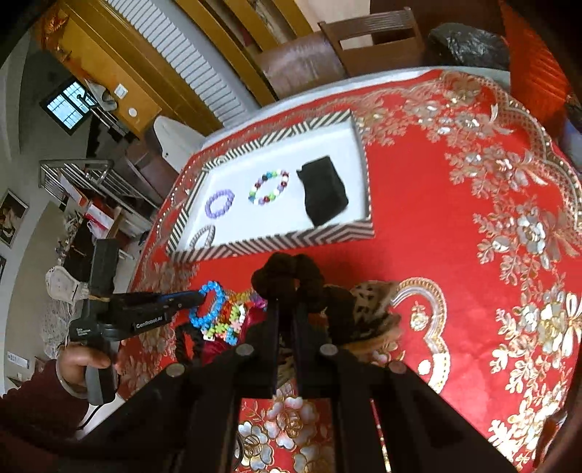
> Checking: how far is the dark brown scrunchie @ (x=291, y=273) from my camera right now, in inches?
5.7 inches
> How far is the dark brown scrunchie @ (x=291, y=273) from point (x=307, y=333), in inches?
2.3 inches
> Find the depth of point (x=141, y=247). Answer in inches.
95.0 inches
